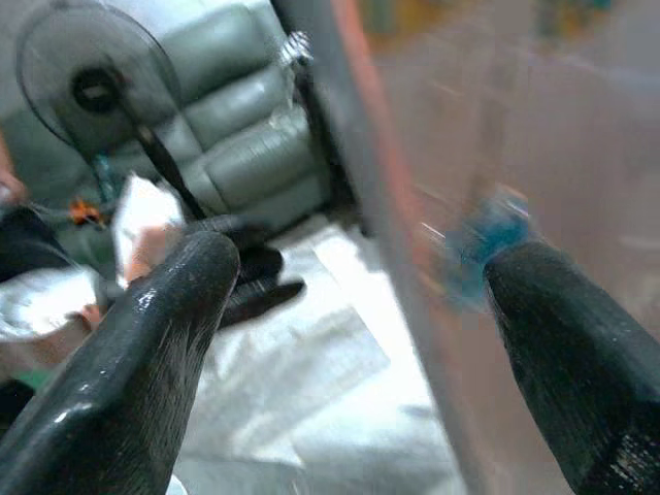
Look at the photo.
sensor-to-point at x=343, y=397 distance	102.2 cm
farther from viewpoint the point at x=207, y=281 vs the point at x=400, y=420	the point at x=400, y=420
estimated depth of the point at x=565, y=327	6.9 cm
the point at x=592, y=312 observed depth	6.7 cm
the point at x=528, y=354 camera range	8.2 cm
